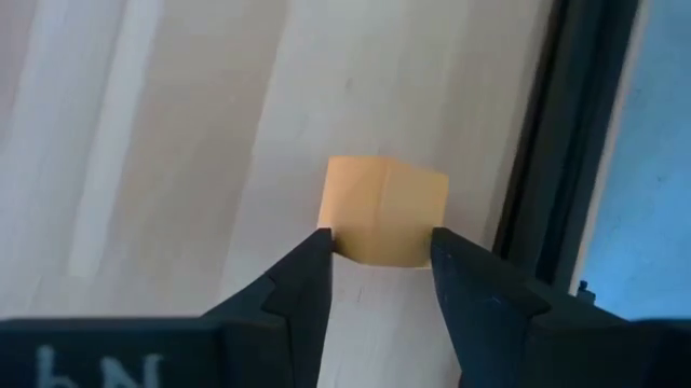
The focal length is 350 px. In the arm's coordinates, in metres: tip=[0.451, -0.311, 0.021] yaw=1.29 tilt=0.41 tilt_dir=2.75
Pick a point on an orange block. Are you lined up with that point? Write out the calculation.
Orange block: pixel (384, 210)
Spot straight below the gripper: (377, 253)
Gap right in the picture: about 0.001 m
Gap up in the picture: about 0.013 m
Picture right, in the arm's axes = (cos(yaw), sin(yaw)) = (cos(1.29), sin(1.29)) = (0.277, 0.961)
Picture up, in the arm's axes = (-sin(yaw), cos(yaw)) = (-0.961, 0.277)
Move = gap right * picture right + gap up * picture up = 0.001 * (0.277, 0.961) + 0.013 * (-0.961, 0.277) = (-0.012, 0.005) m
New position = tip + move = (0.451, -0.311) + (-0.012, 0.005) = (0.439, -0.306) m
Length of the move = sqrt((-0.012)^2 + 0.005^2) = 0.013 m
Lined up (within 0.02 m)? 0.013 < 0.02, so yes
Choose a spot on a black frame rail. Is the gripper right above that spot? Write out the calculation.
Black frame rail: pixel (551, 140)
Spot straight below the gripper: (377, 253)
Gap right in the picture: about 0.064 m
Gap up in the picture: about 0.038 m
Picture right, in the arm's axes = (cos(yaw), sin(yaw)) = (cos(1.29), sin(1.29)) = (0.277, 0.961)
Picture up, in the arm's axes = (-sin(yaw), cos(yaw)) = (-0.961, 0.277)
Move = gap right * picture right + gap up * picture up = 0.064 * (0.277, 0.961) + 0.038 * (-0.961, 0.277) = (-0.019, 0.072) m
New position = tip + move = (0.451, -0.311) + (-0.019, 0.072) = (0.432, -0.239) m
Length of the move = sqrt((-0.019)^2 + 0.072^2) = 0.074 m
Lined up (within 0.02 m)? 0.074 >= 0.02, so no
